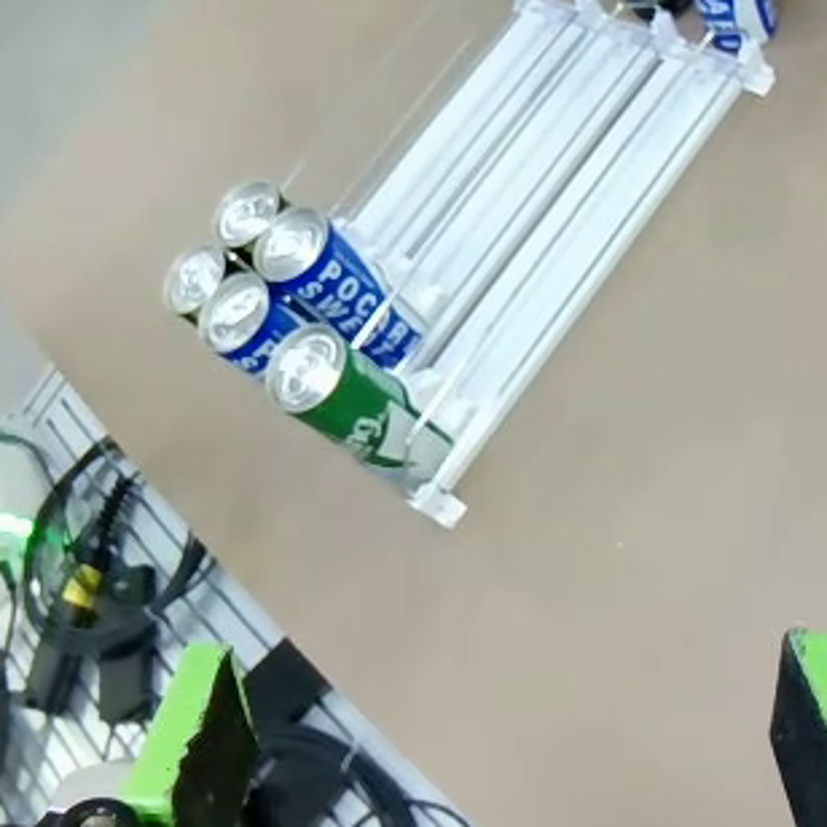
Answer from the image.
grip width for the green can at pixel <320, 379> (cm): 4.6
